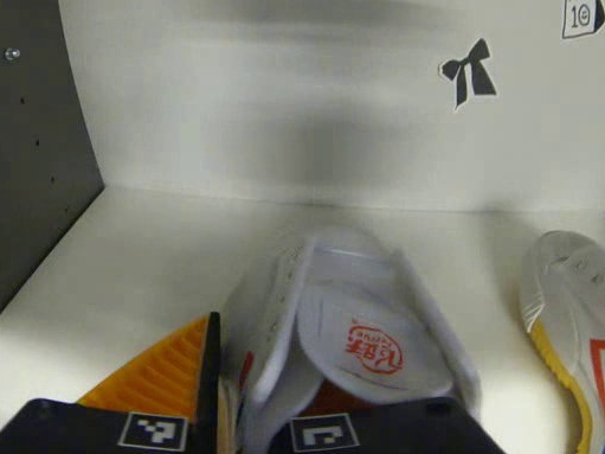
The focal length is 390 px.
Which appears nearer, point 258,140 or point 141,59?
point 141,59

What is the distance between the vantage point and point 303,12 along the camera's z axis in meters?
0.167

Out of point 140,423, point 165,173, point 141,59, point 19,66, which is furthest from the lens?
point 165,173

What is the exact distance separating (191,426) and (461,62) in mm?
229

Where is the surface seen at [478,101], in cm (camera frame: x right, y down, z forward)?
(11.6, -8.5, 21.2)

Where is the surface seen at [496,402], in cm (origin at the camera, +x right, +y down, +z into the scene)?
(9.9, 10.5, 15.4)

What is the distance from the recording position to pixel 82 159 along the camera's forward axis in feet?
0.757

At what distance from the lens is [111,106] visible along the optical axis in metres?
0.216

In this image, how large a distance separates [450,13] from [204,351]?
0.216m

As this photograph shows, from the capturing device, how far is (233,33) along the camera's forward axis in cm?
17.7

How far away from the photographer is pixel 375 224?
0.887 ft

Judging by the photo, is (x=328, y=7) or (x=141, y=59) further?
(x=141, y=59)

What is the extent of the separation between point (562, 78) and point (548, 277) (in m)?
0.145

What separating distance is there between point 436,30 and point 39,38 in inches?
8.81

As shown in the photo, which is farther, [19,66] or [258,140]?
[258,140]

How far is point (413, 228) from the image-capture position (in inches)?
10.67

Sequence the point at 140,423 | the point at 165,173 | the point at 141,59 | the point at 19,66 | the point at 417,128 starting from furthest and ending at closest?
the point at 165,173 > the point at 417,128 > the point at 141,59 > the point at 19,66 > the point at 140,423

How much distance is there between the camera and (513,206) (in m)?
0.293

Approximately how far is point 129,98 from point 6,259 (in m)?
0.139

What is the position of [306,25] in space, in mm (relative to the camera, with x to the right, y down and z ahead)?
(5, -119, 174)

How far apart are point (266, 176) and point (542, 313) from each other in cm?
20.7

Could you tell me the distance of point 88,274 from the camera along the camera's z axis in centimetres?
19.7

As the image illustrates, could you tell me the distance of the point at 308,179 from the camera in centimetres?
26.9
